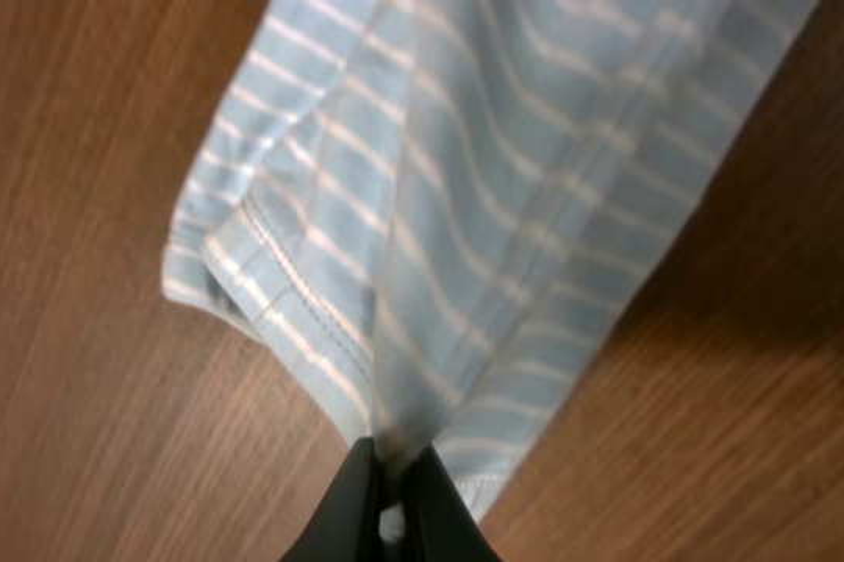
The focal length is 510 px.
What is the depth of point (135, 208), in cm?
16.8
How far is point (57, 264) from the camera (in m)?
0.180
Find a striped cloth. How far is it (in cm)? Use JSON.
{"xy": [461, 153], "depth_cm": 12.4}
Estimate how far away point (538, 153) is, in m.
0.125
